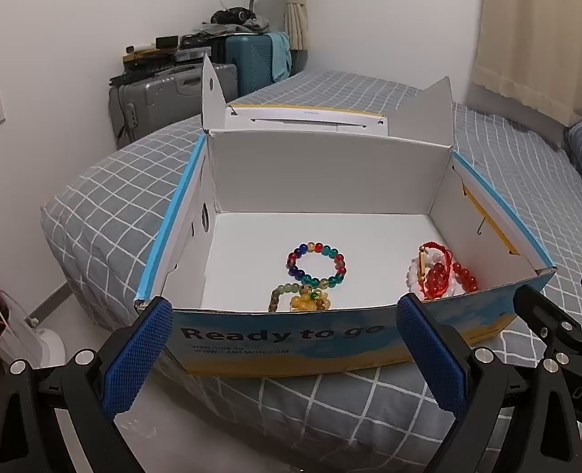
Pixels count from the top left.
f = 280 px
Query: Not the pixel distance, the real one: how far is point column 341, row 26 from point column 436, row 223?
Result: about 122.7 centimeters
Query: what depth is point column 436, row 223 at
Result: about 38.7 centimeters
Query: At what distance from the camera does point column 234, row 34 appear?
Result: about 90.4 centimeters
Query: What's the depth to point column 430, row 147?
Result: about 32.9 centimeters
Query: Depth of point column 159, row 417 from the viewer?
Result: about 60.6 centimeters
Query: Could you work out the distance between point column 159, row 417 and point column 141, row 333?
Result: about 78.7 centimeters
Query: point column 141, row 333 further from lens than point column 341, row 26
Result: no
